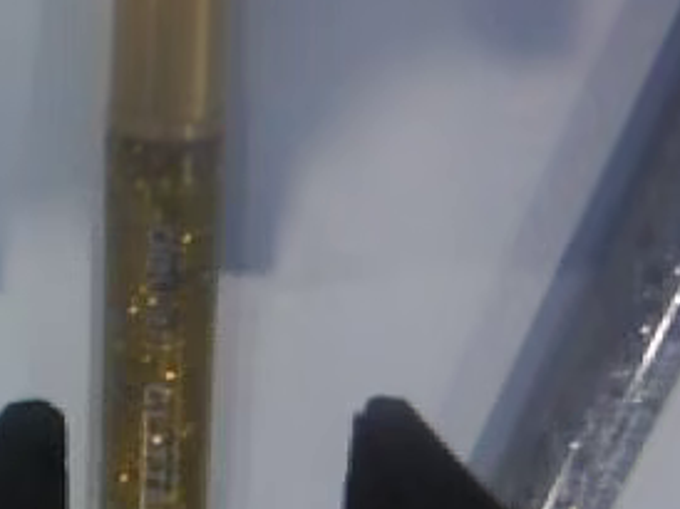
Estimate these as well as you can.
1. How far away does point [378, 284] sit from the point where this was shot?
16 cm
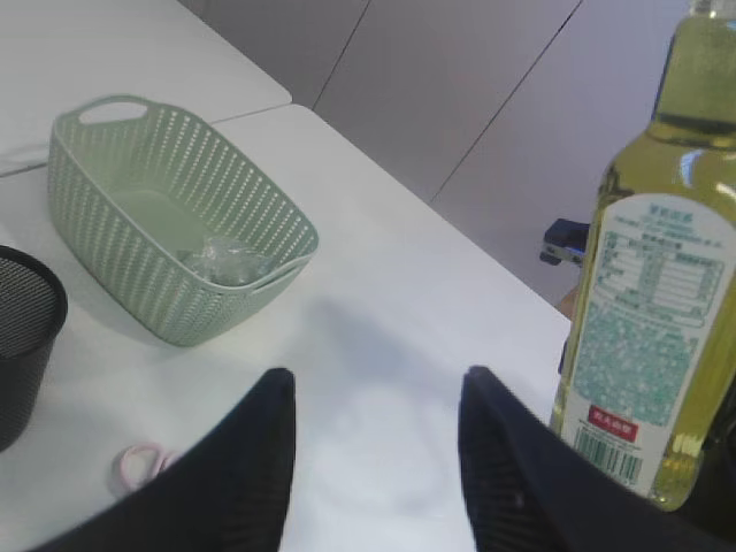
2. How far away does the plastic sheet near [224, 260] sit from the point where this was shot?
50 cm
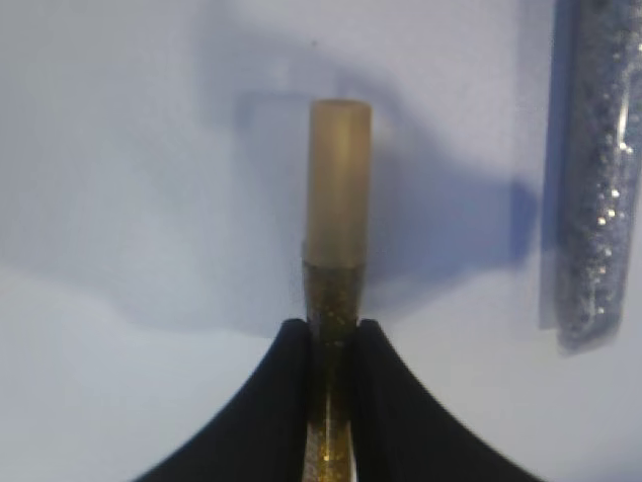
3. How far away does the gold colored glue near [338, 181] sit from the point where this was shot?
10 cm
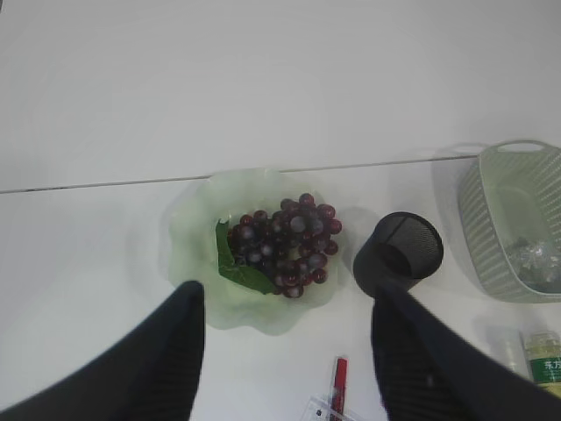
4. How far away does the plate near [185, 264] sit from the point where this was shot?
52 cm
